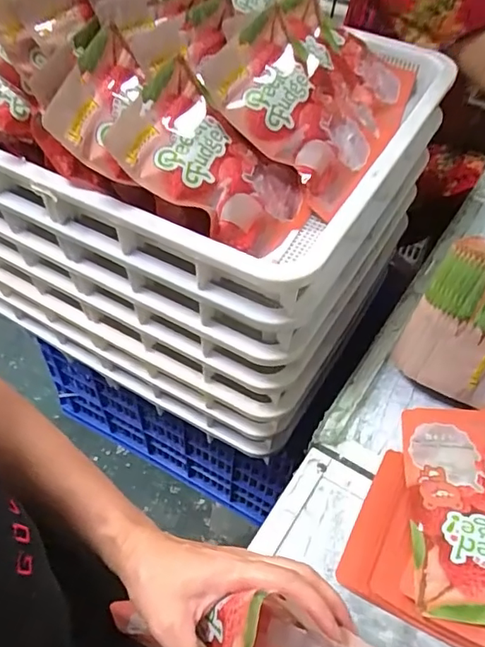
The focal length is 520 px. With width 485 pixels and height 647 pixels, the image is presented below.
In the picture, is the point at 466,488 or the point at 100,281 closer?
the point at 466,488

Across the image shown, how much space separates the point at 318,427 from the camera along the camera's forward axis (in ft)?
1.985

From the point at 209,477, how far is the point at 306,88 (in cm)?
82.4

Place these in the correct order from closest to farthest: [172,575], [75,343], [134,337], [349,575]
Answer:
[172,575] < [349,575] < [134,337] < [75,343]

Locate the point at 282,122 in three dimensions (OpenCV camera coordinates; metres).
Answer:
(0.042, -0.217, 0.589)

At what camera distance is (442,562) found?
46.5 centimetres

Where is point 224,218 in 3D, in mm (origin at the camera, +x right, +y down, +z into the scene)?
(-20, -106, 541)

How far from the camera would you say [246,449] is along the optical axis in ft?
2.534

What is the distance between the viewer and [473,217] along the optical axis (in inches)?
33.65

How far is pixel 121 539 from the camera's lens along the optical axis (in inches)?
14.54

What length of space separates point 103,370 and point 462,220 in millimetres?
627

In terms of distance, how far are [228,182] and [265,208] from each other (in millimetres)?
54

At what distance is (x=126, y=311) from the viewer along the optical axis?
2.279 feet

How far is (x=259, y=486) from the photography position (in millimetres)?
1006

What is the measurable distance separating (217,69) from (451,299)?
0.362 meters

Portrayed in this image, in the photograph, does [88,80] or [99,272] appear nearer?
[88,80]

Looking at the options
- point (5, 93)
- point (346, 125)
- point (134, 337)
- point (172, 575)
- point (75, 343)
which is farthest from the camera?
point (75, 343)

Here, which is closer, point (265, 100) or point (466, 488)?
point (466, 488)

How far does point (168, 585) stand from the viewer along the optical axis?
1.112ft

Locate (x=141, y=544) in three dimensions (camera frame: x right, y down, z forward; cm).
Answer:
(-7.5, 16.4, 36.7)

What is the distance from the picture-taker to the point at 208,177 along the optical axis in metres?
0.531

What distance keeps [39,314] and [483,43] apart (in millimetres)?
775

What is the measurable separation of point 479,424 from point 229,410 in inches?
12.58
